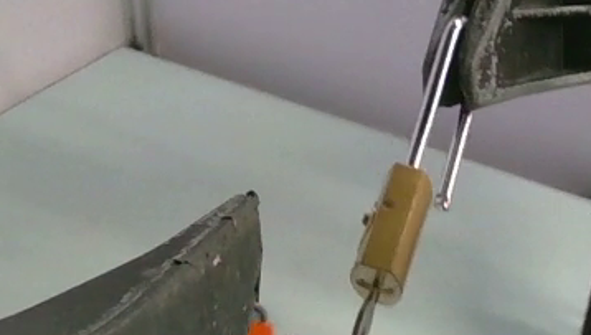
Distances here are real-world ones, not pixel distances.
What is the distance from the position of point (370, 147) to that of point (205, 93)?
9.26 inches

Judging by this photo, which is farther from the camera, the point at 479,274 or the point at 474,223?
the point at 474,223

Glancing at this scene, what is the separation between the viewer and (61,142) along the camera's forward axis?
87.2cm

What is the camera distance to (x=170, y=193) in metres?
0.801

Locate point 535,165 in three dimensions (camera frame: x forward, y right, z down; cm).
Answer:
(88.5, 31.0, -0.1)

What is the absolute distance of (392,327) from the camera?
0.658 meters

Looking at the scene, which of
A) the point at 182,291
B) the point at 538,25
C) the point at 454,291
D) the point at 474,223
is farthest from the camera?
the point at 474,223

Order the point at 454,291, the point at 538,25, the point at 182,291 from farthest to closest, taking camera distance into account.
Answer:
1. the point at 454,291
2. the point at 538,25
3. the point at 182,291

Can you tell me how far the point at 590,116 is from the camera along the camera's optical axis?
2.673 feet

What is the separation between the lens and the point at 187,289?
10.8 centimetres

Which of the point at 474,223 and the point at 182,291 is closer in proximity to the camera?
the point at 182,291

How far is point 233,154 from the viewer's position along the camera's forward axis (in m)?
0.861

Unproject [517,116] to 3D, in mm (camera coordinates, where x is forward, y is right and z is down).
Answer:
(868, 281, -64)

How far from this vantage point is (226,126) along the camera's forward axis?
906 mm

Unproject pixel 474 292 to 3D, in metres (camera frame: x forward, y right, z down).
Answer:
(0.692, 0.178, 0.125)

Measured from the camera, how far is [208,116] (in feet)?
3.026

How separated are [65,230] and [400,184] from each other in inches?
25.42

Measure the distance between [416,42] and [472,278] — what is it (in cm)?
32.1

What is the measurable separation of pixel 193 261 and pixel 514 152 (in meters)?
0.835

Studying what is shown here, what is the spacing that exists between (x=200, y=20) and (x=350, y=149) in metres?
0.315

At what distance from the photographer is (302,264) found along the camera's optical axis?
0.721 metres

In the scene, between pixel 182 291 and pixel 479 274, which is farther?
pixel 479 274

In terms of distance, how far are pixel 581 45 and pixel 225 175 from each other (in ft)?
2.071
